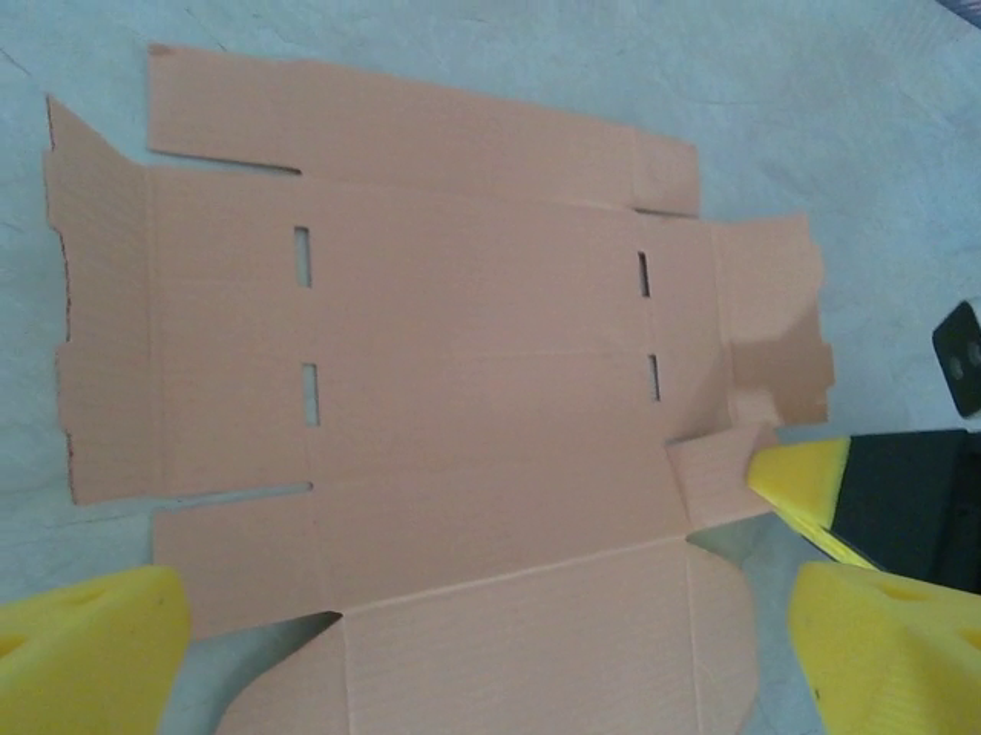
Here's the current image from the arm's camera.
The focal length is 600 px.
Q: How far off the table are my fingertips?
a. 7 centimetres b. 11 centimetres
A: b
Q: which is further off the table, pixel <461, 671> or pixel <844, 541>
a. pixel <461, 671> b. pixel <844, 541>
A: b
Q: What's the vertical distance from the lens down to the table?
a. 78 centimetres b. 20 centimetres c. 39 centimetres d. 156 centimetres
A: b
